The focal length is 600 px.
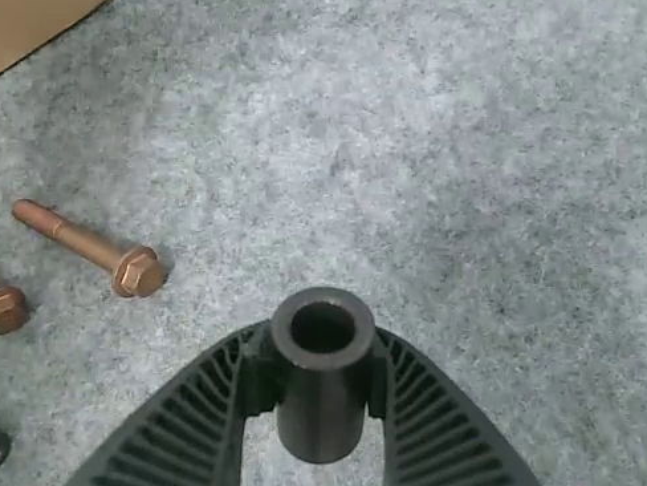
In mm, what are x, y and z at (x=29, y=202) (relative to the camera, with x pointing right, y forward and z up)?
(-121, 256, 17)

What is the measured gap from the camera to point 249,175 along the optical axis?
24.4cm

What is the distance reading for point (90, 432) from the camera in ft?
0.745

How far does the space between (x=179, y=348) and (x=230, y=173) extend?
72 millimetres

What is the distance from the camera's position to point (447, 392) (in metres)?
0.103

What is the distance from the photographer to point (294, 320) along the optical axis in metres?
0.107

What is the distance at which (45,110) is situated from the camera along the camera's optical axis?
27.6cm

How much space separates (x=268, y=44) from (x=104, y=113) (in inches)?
3.08

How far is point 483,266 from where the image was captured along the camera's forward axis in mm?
214

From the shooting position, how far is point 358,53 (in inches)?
9.87

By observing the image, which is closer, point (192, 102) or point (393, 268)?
point (393, 268)

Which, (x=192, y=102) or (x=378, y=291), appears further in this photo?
(x=192, y=102)

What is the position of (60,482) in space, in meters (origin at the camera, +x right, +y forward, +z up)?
(-0.096, 0.225, -0.087)

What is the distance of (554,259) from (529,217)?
18 mm

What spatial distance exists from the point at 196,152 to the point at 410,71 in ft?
0.310

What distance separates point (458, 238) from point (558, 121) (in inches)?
2.37

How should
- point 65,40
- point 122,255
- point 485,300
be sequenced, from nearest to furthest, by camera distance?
point 485,300, point 122,255, point 65,40

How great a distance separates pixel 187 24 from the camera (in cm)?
27.4

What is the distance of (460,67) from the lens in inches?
9.42

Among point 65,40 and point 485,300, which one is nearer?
point 485,300

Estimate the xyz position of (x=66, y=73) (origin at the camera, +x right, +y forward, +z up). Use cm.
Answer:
(-11.7, 28.0, 7.7)

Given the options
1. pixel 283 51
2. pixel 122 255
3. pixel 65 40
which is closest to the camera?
pixel 122 255

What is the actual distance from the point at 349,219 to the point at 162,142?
8.9cm
